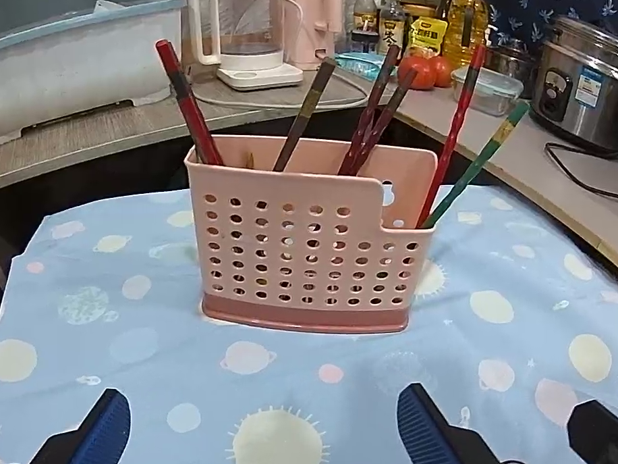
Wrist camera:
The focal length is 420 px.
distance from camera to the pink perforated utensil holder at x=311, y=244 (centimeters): 30
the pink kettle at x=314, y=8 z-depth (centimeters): 71
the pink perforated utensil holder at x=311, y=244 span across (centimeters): 18
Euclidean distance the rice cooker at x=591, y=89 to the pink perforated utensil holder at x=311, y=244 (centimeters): 74
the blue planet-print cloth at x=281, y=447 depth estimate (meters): 0.27
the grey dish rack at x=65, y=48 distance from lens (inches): 20
